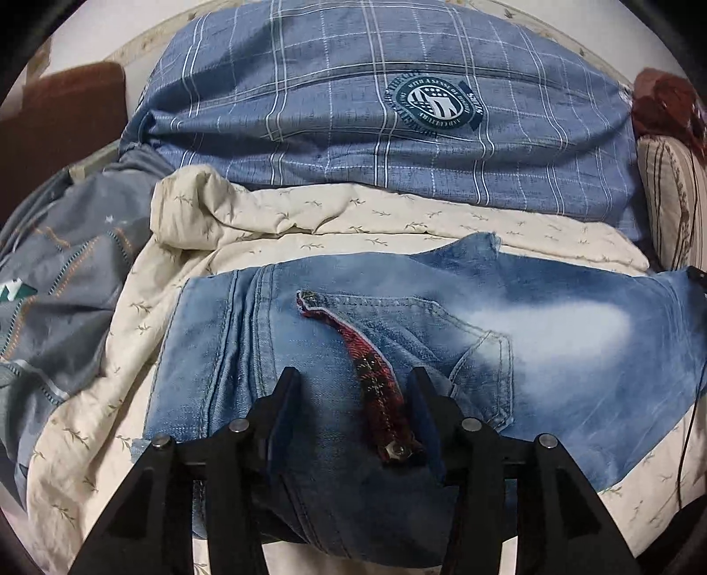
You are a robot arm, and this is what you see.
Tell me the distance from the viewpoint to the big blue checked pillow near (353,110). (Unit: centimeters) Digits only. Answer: 30.1
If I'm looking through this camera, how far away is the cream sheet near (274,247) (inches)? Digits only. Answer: 11.4
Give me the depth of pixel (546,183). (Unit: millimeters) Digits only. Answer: 341
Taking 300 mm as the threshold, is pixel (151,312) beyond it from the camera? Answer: No
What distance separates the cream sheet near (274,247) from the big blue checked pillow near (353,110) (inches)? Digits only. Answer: 8.6
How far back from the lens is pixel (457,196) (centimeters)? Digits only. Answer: 35.2
